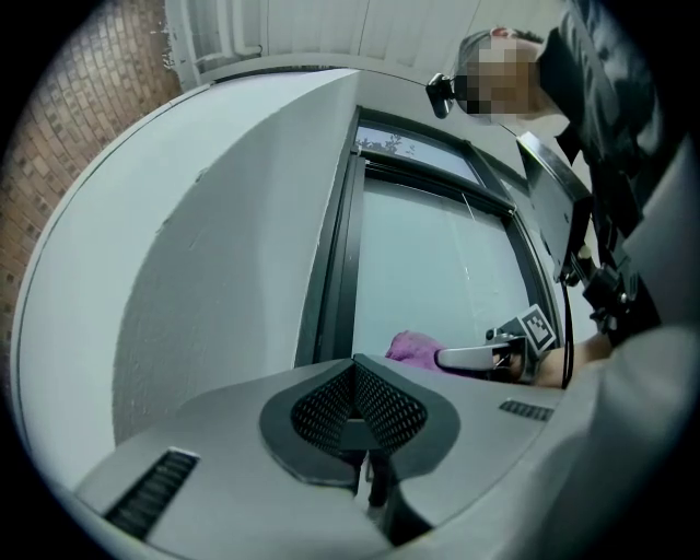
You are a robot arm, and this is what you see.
Of the point at column 327, row 246 and the point at column 340, row 178, the camera is farther from the point at column 340, row 178.
Of the point at column 299, row 330 and the point at column 341, row 238, the camera is farther from the point at column 341, row 238.
By my estimate, the point at column 481, row 225 is 620 mm from the camera.
Of the point at column 416, row 131 and the point at column 389, row 420, the more remote from the camera is the point at column 416, row 131.
The vector from the point at column 416, row 131 to the point at column 340, row 178 has a length of 1197 mm.
